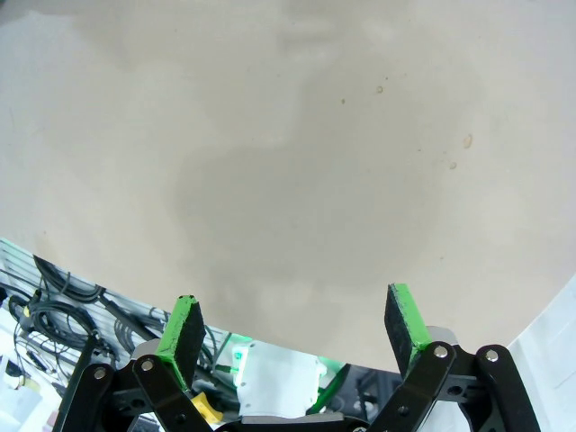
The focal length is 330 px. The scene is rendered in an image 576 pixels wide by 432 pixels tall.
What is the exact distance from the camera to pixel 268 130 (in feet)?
0.74

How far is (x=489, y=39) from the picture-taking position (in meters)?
0.17

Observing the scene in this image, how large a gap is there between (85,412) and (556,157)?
13.04 inches

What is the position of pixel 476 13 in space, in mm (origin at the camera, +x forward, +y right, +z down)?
(158, 127, -142)

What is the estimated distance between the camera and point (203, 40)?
7.60 inches

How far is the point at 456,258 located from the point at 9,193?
0.49 m

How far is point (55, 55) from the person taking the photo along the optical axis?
0.20 m

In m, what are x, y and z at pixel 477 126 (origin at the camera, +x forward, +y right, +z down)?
(0.203, 0.139, -0.072)

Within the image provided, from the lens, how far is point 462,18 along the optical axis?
0.16m

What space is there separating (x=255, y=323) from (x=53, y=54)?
13.16 inches

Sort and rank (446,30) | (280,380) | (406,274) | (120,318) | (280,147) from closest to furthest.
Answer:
(446,30)
(280,147)
(406,274)
(280,380)
(120,318)

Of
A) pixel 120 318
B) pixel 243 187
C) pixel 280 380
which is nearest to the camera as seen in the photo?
pixel 243 187

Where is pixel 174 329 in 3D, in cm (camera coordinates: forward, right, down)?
(10.8, -4.1, 3.8)

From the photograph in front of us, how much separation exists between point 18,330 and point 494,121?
113.4cm

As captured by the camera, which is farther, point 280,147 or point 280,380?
point 280,380

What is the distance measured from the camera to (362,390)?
5.673 feet

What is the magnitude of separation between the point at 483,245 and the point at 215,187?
0.784ft

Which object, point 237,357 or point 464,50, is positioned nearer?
point 464,50

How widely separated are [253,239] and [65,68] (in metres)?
0.23

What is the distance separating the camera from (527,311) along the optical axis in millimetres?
297

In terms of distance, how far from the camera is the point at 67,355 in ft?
2.35

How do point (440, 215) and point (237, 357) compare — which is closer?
point (440, 215)

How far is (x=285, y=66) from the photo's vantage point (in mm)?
199
